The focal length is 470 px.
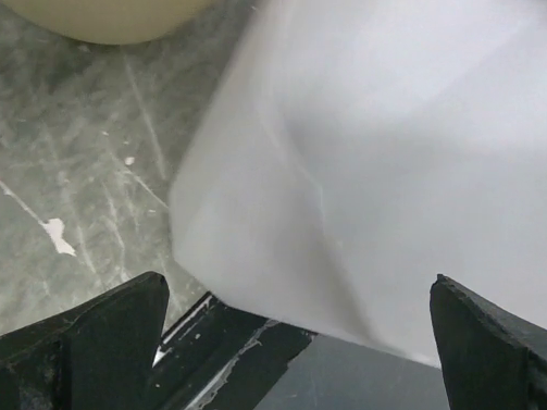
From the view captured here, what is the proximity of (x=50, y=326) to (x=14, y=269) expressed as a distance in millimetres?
316

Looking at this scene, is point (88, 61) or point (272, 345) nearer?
point (88, 61)

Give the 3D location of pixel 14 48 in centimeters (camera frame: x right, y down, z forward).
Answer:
(-19.4, -11.8, 37.5)

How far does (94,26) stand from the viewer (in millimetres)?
340

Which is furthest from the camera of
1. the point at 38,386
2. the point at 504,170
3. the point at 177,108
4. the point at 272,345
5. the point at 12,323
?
the point at 272,345

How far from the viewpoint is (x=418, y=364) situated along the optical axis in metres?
0.56

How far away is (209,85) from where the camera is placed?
44.3 centimetres

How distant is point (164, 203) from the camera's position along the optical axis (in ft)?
1.40

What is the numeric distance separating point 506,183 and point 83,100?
32.5 cm

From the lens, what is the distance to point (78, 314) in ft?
0.35

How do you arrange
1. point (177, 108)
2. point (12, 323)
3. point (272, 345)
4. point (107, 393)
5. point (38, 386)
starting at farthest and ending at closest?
1. point (272, 345)
2. point (177, 108)
3. point (12, 323)
4. point (107, 393)
5. point (38, 386)

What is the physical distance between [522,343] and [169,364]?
1.274 ft

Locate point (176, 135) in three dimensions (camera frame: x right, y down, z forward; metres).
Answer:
(-0.085, -0.061, 0.430)

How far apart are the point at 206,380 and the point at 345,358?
0.520 ft

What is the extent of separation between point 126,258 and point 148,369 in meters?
0.29

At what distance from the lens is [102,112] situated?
403mm

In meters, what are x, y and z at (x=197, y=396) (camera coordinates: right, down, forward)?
(-0.070, 0.178, 0.435)

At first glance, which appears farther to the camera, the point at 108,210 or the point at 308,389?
the point at 308,389

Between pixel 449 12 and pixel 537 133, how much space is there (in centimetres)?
8.3

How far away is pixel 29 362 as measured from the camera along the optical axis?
0.268 ft

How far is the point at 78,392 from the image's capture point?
9.7cm

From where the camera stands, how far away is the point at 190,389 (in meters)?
0.43

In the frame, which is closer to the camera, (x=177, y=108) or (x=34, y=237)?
(x=34, y=237)
